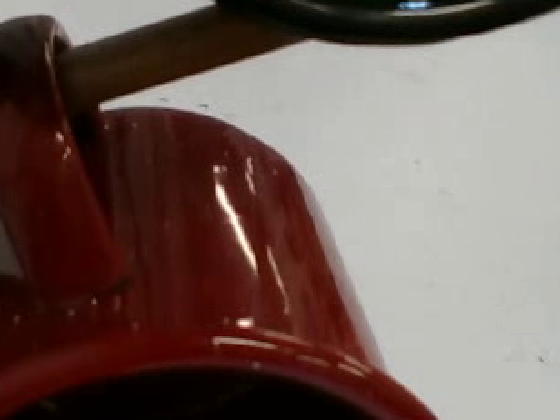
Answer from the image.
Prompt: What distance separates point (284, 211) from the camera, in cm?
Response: Somewhere near 20.0 cm.

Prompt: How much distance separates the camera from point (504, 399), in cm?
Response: Estimated at 37.3 cm.

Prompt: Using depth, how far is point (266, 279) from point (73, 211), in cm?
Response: It's about 3.3 cm.

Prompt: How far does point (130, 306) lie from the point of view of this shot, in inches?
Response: I'd say 6.3 in.

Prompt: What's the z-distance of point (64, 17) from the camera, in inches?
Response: Roughly 20.6 in.

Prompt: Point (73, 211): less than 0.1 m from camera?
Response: No.

